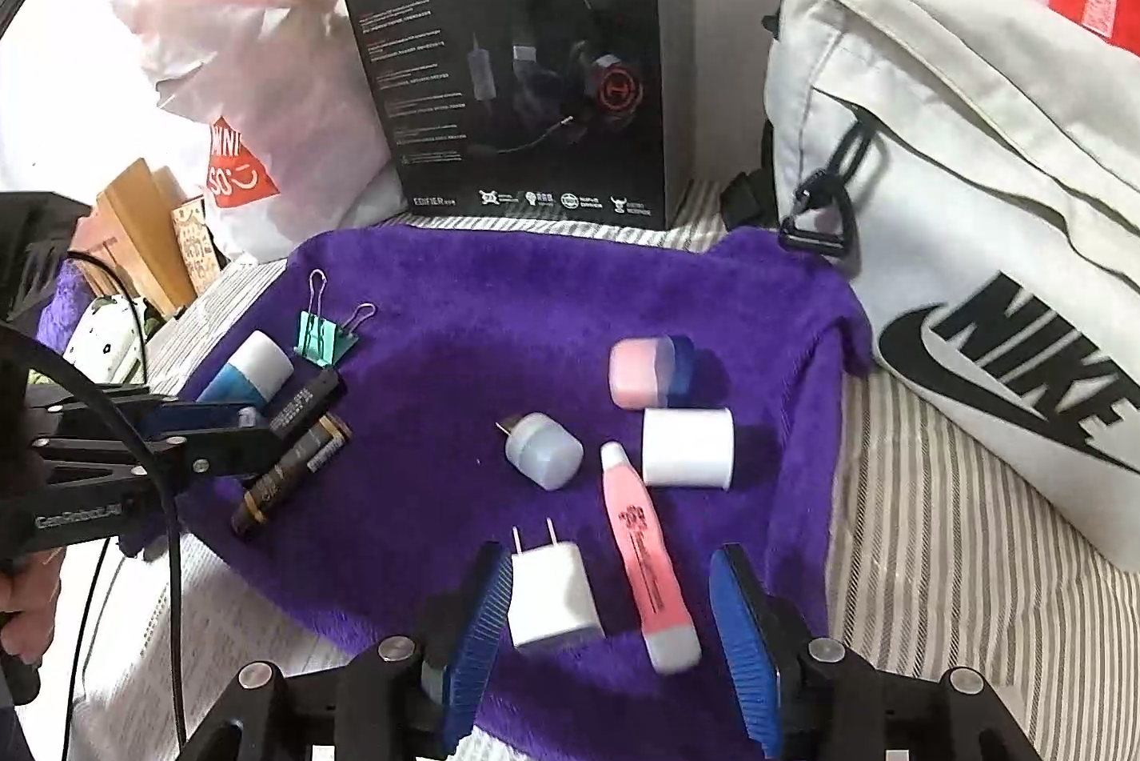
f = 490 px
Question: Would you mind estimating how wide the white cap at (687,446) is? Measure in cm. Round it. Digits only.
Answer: 3

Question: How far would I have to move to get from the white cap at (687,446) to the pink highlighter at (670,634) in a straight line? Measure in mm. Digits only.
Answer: 63

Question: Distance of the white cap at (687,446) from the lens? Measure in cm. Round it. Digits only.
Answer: 17

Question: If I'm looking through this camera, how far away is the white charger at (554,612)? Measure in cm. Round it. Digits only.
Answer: 14

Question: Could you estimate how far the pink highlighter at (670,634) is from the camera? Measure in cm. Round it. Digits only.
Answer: 14

